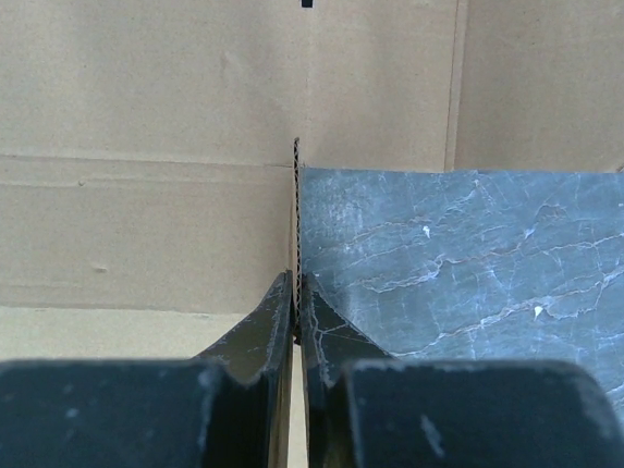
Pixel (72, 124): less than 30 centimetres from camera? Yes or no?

Yes

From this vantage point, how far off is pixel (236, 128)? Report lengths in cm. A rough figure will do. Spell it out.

Nineteen centimetres

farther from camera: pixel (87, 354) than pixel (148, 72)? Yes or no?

Yes

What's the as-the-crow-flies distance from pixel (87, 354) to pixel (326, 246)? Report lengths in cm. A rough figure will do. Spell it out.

Thirteen centimetres

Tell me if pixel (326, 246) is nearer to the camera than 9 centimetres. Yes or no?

No

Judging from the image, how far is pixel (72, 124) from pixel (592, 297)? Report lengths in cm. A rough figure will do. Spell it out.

Twenty-seven centimetres

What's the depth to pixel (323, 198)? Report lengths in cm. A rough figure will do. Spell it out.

Twenty centimetres

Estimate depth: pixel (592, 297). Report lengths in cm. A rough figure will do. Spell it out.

Twenty-three centimetres

